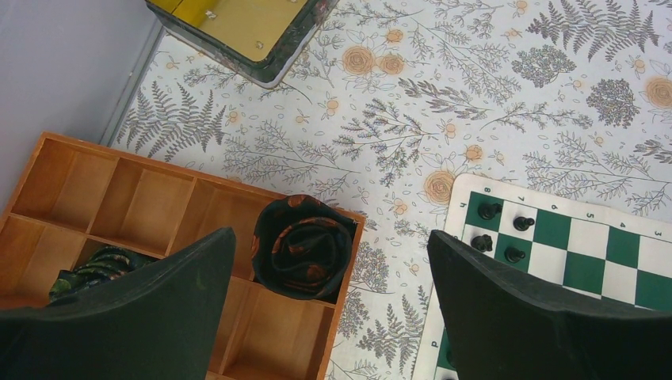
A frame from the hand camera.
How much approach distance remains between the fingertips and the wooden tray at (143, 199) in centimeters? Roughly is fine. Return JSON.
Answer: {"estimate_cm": 16}
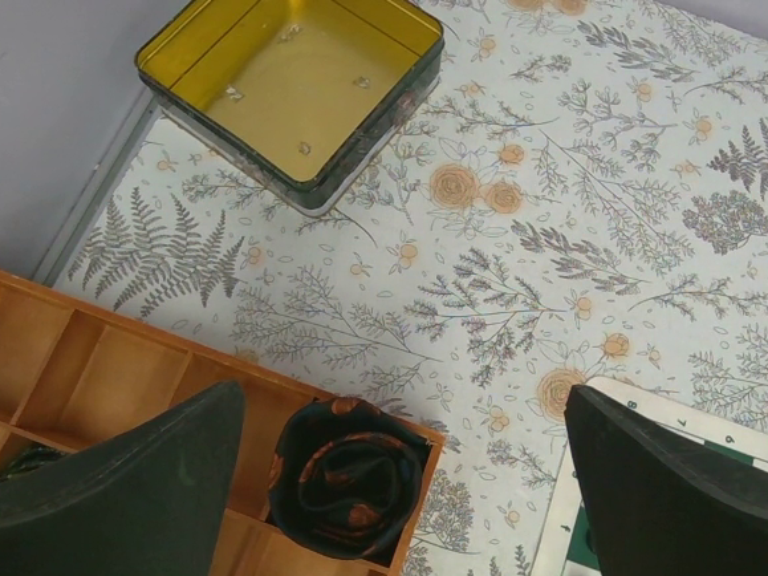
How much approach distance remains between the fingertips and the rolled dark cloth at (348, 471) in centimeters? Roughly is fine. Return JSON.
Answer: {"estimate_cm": 7}
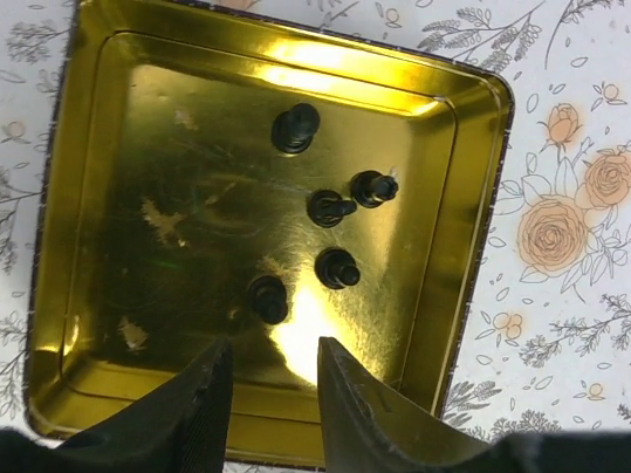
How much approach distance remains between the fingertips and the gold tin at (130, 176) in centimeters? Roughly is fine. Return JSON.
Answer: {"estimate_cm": 11}
